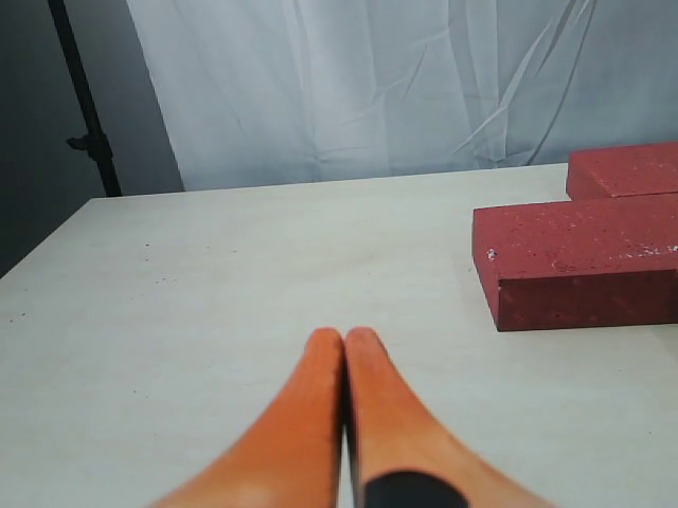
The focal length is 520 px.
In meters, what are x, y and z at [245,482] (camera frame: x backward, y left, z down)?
(-0.062, 0.011, 0.030)

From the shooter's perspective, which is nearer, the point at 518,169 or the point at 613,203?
the point at 613,203

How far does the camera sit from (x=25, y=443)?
0.366 meters

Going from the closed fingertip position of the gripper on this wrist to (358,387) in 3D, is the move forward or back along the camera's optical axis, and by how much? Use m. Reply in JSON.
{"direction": "back", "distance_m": 0.030}

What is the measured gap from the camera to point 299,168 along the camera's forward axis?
2.529 feet

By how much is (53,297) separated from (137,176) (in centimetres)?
32.4

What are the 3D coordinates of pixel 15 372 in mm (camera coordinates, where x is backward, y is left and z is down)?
(-435, 266, 117)

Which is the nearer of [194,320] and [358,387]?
[358,387]

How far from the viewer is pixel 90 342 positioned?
1.505 ft

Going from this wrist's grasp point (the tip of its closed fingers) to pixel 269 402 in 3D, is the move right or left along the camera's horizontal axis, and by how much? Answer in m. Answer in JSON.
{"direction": "left", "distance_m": 0.050}

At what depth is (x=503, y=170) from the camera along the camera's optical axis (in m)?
0.681

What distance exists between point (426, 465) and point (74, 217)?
2.422ft

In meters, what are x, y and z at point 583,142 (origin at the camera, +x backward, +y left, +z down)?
(-0.712, -0.333, -0.120)

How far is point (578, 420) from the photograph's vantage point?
329mm

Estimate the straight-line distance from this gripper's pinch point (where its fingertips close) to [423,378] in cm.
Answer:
27.3

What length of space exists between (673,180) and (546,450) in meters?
0.312

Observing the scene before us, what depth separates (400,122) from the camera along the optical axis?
28.38 inches

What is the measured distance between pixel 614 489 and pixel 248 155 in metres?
0.613

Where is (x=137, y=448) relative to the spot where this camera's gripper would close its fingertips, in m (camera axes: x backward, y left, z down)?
(-0.232, 0.135, 0.113)

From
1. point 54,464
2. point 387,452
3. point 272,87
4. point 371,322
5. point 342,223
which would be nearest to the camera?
point 387,452

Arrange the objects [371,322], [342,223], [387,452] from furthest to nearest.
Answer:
[342,223] → [371,322] → [387,452]

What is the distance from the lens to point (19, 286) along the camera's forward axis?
0.561 metres

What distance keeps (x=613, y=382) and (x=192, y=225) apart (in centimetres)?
47.6

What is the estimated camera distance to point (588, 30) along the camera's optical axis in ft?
2.109

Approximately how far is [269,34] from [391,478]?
2.249 ft

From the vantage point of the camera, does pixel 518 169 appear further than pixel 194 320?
Yes

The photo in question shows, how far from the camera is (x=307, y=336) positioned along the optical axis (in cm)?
43.2
